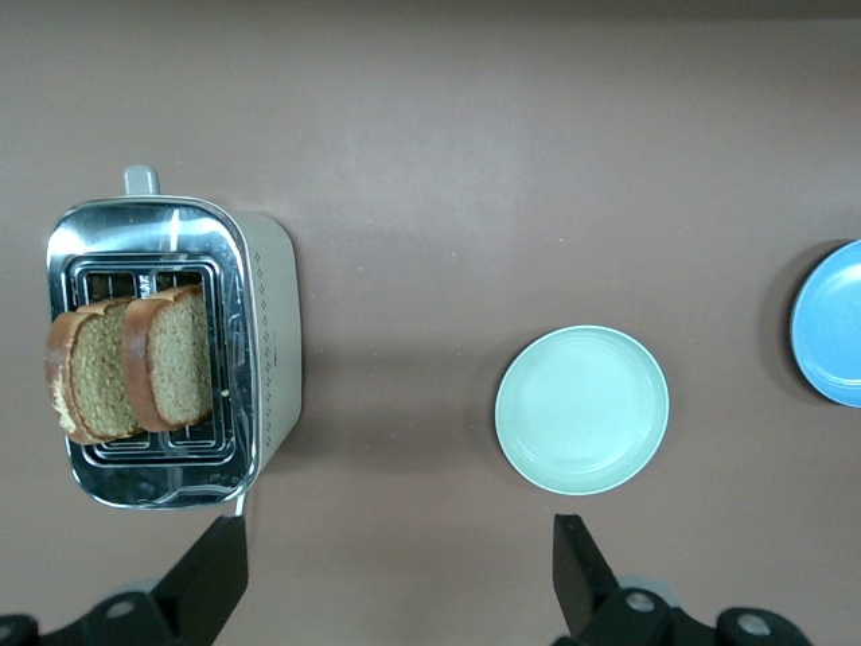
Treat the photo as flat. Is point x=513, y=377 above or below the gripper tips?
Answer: above
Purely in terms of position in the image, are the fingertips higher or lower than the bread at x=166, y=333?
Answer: lower
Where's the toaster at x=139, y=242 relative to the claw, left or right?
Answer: left
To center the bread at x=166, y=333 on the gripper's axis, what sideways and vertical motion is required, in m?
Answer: left 0.186 meters; up 0.040 meters
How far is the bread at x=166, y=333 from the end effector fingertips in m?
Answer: 0.289 meters
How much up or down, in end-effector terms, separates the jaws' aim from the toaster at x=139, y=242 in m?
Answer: up 0.107 meters
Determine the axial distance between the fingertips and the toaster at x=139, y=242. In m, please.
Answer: 0.234 meters
